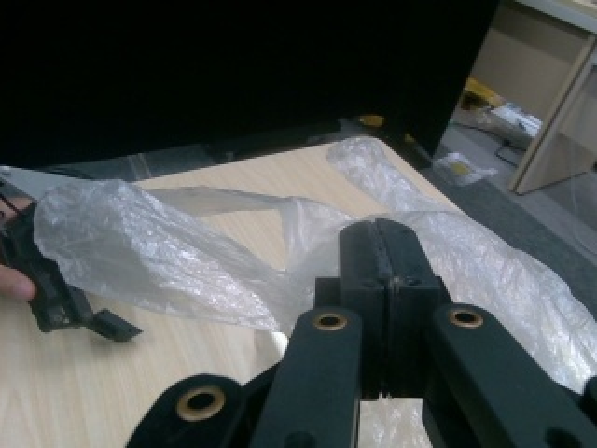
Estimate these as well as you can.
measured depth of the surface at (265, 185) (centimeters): 56.2
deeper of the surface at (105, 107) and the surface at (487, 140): surface at (487, 140)
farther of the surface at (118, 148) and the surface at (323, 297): surface at (118, 148)
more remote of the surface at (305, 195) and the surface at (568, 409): surface at (305, 195)
